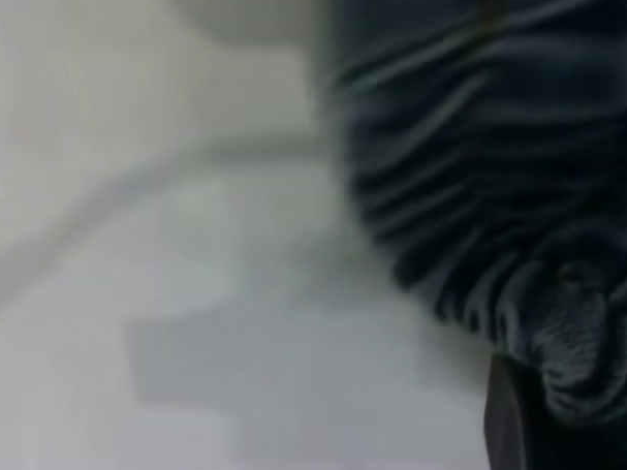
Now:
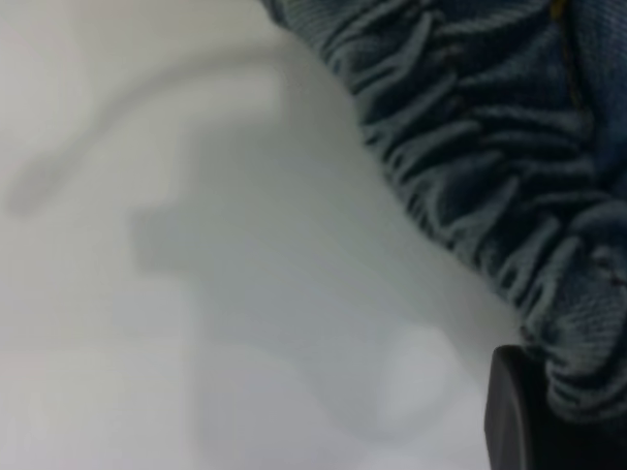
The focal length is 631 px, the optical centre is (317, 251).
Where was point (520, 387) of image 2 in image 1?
on the gripper
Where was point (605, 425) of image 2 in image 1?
on the gripper
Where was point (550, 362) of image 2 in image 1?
on the gripper
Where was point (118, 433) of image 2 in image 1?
out of view
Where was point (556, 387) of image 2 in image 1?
on the gripper
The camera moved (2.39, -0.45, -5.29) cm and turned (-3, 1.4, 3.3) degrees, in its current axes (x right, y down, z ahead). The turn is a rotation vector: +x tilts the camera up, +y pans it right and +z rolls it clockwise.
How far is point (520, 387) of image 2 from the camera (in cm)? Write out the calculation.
Same point in image 1: it moves with the camera, so can't triangulate
Estimated depth ≈ 10.9 cm
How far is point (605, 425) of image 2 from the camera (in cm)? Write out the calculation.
Same point in image 1: it moves with the camera, so can't triangulate
Estimated depth ≈ 9.9 cm
